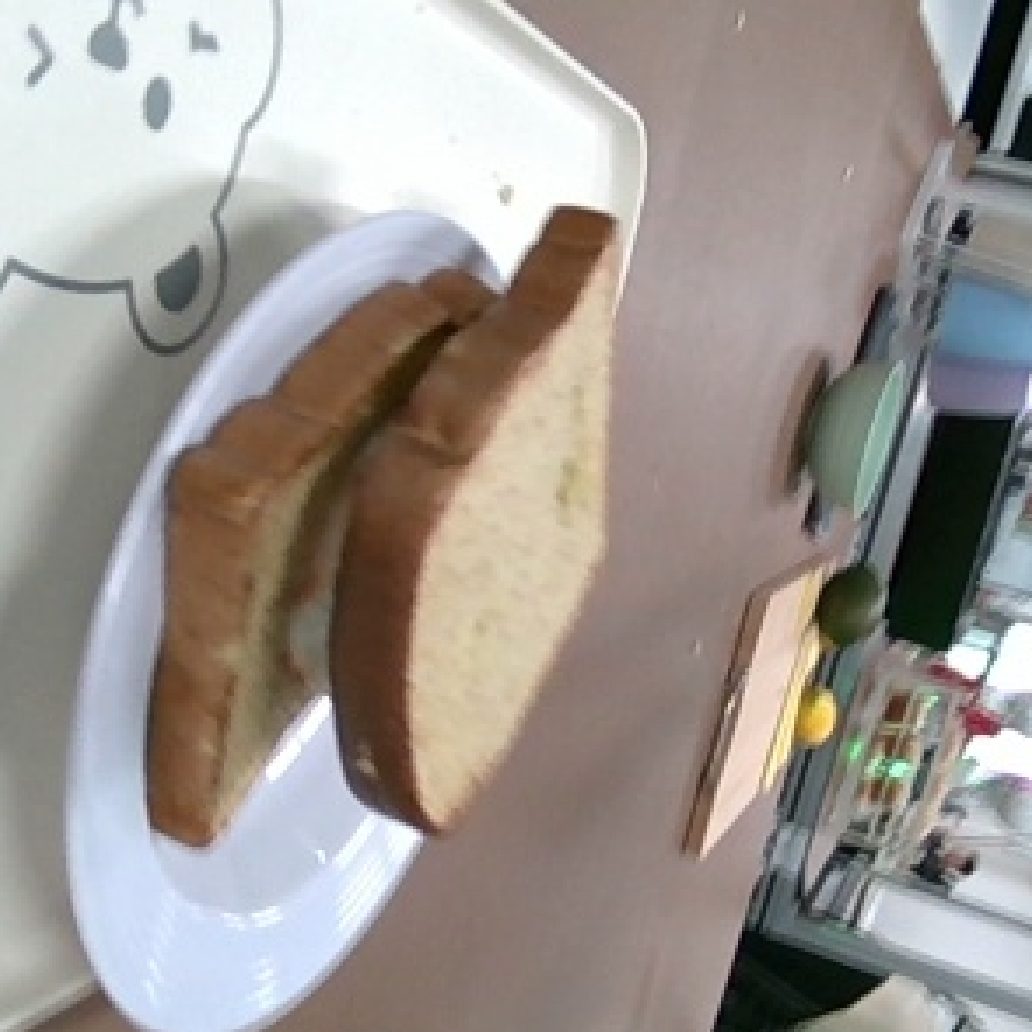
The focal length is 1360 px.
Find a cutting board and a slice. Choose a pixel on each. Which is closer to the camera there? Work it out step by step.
Cutting board: at (774, 652), depth ≈ 122.1 cm
Slice: at (481, 498), depth ≈ 29.5 cm
Compare the depths: 29.5 < 122.1
Closer to the camera: slice
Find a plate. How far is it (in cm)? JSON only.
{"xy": [215, 935], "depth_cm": 35.9}
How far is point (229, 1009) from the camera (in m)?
0.358
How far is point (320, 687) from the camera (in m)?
0.332
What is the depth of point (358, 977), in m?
0.534
